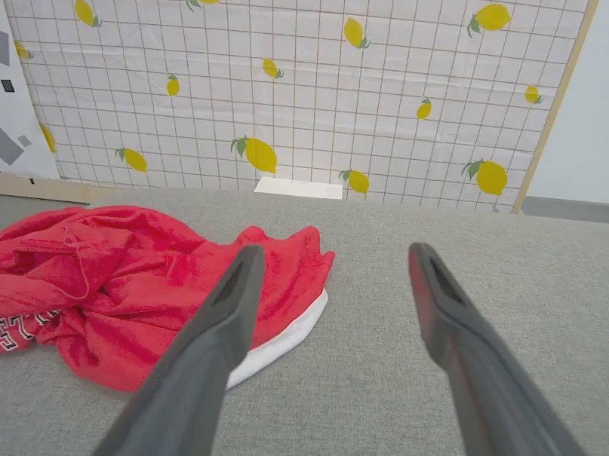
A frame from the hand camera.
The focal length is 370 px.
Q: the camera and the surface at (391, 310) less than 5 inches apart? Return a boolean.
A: false
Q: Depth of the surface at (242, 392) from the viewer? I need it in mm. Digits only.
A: 234
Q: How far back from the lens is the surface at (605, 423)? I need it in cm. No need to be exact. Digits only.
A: 22
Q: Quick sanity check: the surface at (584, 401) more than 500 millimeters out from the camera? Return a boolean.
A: false
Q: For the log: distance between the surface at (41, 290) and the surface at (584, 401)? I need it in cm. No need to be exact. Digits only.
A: 36
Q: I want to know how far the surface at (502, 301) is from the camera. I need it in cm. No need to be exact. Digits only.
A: 31
